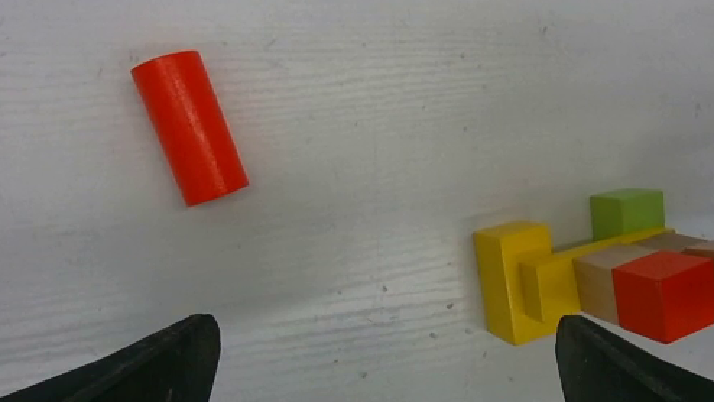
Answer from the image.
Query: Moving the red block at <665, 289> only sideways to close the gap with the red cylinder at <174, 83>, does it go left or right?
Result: left
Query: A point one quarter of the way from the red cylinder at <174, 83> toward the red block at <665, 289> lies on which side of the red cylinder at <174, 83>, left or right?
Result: right
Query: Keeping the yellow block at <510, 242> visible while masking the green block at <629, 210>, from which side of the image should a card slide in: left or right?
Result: right
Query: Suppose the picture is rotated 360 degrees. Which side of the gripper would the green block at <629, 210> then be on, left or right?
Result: right
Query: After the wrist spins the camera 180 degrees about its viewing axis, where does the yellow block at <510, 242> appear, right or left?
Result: left
